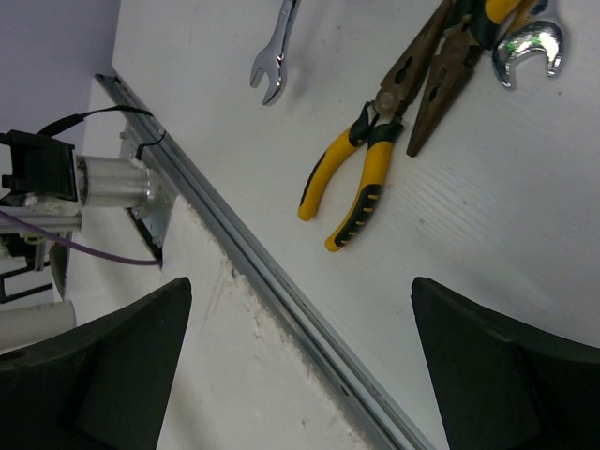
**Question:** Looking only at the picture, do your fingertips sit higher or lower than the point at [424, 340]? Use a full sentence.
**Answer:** The fingertips are higher in the picture.

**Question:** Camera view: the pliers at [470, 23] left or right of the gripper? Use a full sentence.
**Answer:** In this image, the pliers at [470, 23] sits on the gripper's right.

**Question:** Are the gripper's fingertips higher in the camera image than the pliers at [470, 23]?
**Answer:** No.

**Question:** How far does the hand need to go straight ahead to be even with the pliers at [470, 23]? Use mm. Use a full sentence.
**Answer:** Counting only the direction the gripper points, the pliers at [470, 23] is ahead of the jaw tips by 116 mm.

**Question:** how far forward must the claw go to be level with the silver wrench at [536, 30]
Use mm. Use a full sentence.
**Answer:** Along the tool axis, the silver wrench at [536, 30] sits beyond the tool tip by 100 mm.

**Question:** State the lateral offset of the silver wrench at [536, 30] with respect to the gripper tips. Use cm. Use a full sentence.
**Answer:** Relative to the jaws, the side-to-side position of the silver wrench at [536, 30] is 11.2 cm to the right.

